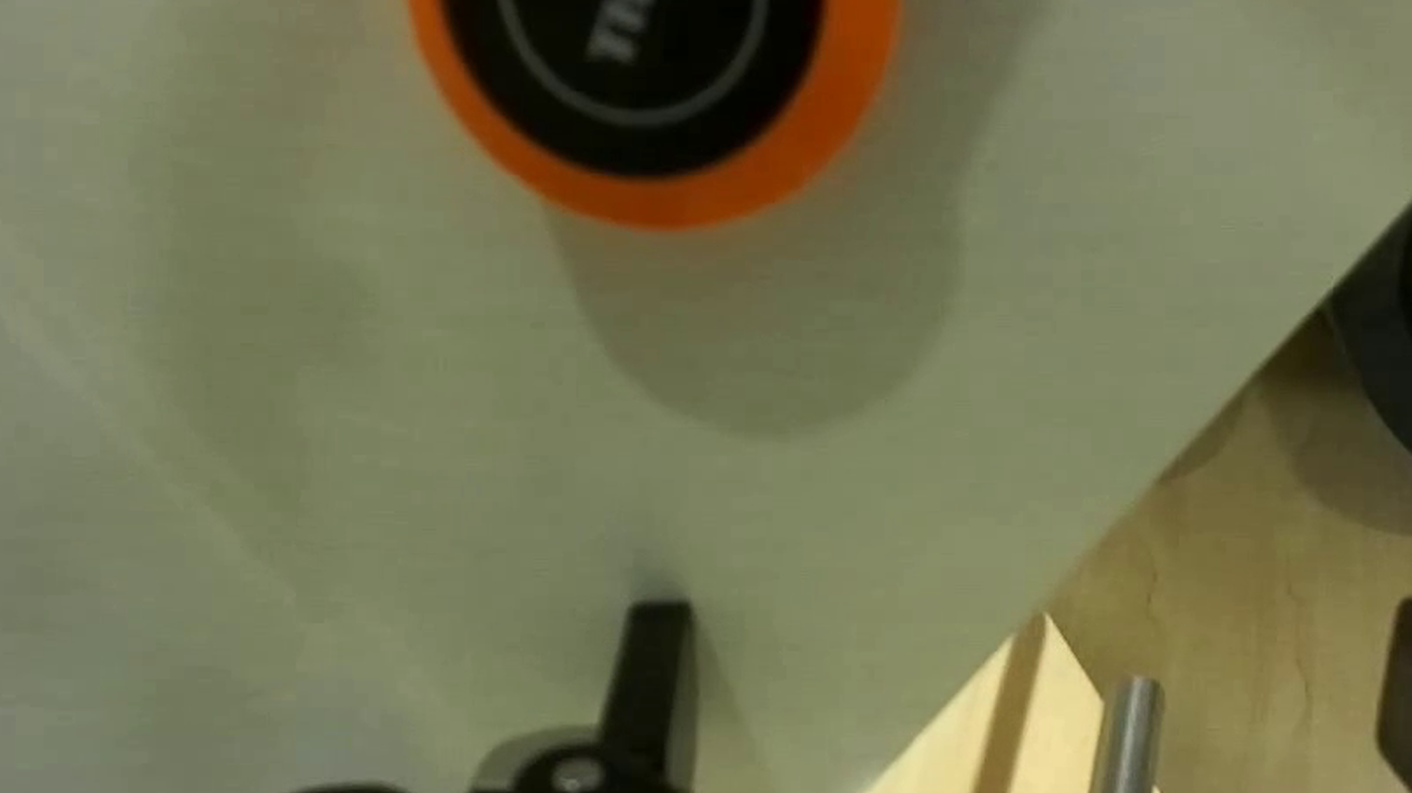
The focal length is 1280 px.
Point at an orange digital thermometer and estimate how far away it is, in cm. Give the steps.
Location: (656, 28)
Edge pixels: (428, 62), (887, 62)
Apparent size = 887 - 428 = 459 px
True size: about 3.8 cm
Distance = focal length * true size / apparent size = 1280 * 3.8 / 459 = 10.6 cm
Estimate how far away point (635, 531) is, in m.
0.149
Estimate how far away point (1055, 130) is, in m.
0.128
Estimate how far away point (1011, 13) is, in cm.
12.3
